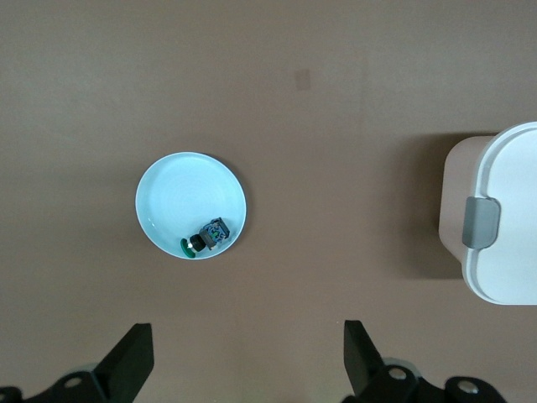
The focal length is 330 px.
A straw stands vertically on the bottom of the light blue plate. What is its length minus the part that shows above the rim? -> About 1.8 cm
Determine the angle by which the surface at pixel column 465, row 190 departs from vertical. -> About 13°
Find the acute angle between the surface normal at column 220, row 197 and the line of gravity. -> About 2°
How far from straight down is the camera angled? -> About 14°
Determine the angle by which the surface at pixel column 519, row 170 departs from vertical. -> About 89°
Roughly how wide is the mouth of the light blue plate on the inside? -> About 17.4 cm
